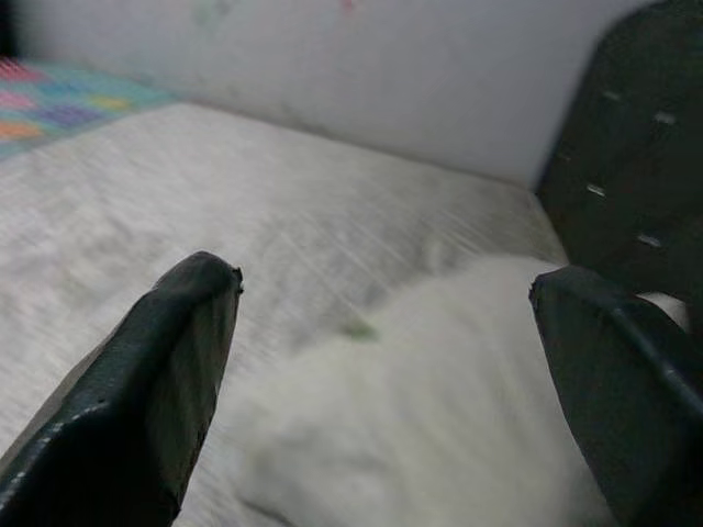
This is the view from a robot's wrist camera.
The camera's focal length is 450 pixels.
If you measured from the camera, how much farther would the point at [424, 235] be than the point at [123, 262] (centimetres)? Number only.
29.5
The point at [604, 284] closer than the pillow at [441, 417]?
yes
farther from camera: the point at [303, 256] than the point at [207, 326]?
yes
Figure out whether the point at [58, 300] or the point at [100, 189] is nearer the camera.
point at [58, 300]
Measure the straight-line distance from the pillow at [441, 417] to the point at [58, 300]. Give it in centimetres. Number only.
54.8
